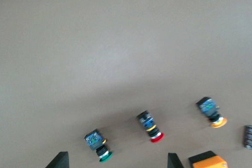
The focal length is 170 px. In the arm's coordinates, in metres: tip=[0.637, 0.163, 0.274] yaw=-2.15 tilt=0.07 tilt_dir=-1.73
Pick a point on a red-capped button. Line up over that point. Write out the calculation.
Red-capped button: at (150, 128)
Spot straight below the gripper: (119, 109)
Gap right in the picture ≈ 0.075 m
Gap up in the picture ≈ -0.043 m
Picture right, in the arm's axes = (cos(yaw), sin(yaw)) = (cos(-2.15), sin(-2.15)) = (-0.547, -0.837)
Picture up, in the arm's axes = (-sin(yaw), cos(yaw)) = (0.837, -0.547)
Move = gap right * picture right + gap up * picture up = 0.075 * (-0.547, -0.837) + (-0.043) * (0.837, -0.547) = (-0.077, -0.039) m
Goal = tip + move = (0.637, 0.163) + (-0.077, -0.039) = (0.560, 0.124) m
Distance to move = sqrt((-0.077)^2 + (-0.039)^2) = 0.086 m
Already lined up (within 0.02 m)? 0.086 >= 0.02, so no
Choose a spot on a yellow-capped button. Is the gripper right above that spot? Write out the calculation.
Yellow-capped button: at (212, 112)
Spot straight below the gripper: (119, 109)
Gap right in the picture ≈ 0.239 m
Gap up in the picture ≈ -0.010 m
Picture right, in the arm's axes = (cos(yaw), sin(yaw)) = (cos(-2.15), sin(-2.15)) = (-0.547, -0.837)
Picture up, in the arm's axes = (-sin(yaw), cos(yaw)) = (0.837, -0.547)
Move = gap right * picture right + gap up * picture up = 0.239 * (-0.547, -0.837) + (-0.010) * (0.837, -0.547) = (-0.139, -0.195) m
Goal = tip + move = (0.637, 0.163) + (-0.139, -0.195) = (0.498, -0.032) m
Distance to move = sqrt((-0.139)^2 + (-0.195)^2) = 0.239 m
Lined up (within 0.02 m)? 0.239 >= 0.02, so no
